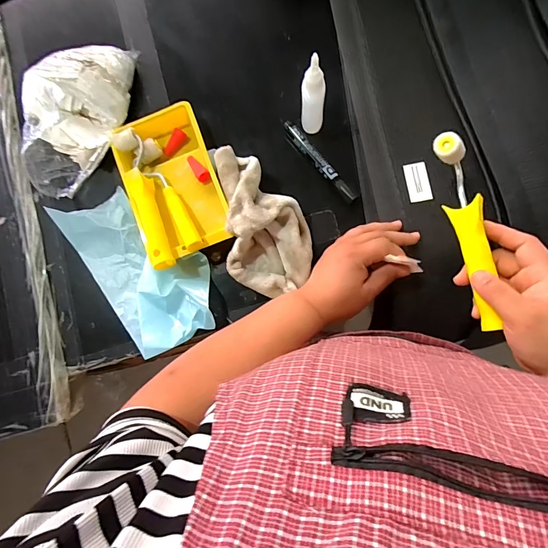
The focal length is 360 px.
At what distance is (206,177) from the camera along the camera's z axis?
483 mm

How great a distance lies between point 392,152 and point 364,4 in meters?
0.226

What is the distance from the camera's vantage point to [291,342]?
396 millimetres

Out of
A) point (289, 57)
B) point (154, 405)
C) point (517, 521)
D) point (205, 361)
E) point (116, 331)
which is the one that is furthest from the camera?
point (289, 57)

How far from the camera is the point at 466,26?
45.8 cm

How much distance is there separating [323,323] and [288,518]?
0.260 metres

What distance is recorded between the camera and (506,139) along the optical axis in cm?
42.0

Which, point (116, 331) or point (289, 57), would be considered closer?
point (116, 331)

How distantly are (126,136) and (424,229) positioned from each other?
395mm

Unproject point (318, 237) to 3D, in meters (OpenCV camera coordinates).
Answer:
(0.059, -0.048, 0.475)

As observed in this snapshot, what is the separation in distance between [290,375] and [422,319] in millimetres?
255

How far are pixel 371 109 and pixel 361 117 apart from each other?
15 mm

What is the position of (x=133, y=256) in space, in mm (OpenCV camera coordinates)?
(-192, -24, 495)

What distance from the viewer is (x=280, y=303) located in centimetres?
40.6

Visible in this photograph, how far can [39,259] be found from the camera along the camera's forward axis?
50.5 centimetres

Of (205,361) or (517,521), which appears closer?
(517,521)

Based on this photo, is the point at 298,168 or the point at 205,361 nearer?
the point at 205,361

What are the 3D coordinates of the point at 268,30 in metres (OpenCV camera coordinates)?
(-0.008, -0.353, 0.524)

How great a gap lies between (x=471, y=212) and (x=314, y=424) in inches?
10.75

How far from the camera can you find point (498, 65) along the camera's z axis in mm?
444

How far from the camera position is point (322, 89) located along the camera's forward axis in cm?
43.3

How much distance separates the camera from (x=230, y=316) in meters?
0.474

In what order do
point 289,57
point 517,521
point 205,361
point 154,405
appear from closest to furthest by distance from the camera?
point 517,521 < point 154,405 < point 205,361 < point 289,57
